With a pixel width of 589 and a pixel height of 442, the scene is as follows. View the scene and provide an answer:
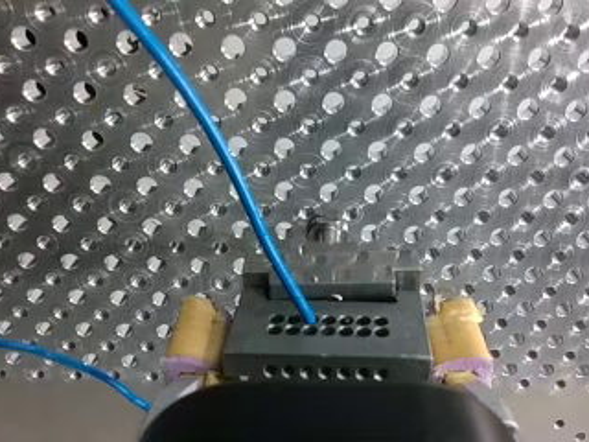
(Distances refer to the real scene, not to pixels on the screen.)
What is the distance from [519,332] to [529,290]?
0.085ft

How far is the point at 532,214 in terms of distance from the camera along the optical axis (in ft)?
0.81

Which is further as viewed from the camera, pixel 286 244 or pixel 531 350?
pixel 531 350

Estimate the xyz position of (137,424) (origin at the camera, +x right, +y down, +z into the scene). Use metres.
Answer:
(-0.087, 0.113, 0.311)

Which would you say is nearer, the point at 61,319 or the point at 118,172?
the point at 118,172

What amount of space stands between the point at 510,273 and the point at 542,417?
3.98 inches

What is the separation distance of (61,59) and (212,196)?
0.08 metres

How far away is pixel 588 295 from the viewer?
265 mm

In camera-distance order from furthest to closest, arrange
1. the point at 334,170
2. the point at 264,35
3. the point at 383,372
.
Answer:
the point at 334,170
the point at 264,35
the point at 383,372

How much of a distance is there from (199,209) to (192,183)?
0.01m

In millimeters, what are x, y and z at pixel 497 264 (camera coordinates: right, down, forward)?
(96, 20, 258)

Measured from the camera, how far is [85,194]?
24.8 centimetres

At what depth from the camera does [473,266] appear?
0.26 m

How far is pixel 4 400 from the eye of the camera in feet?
1.00

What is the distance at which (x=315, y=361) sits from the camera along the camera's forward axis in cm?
10.6

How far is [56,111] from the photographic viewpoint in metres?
0.23

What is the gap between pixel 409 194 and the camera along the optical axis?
244mm
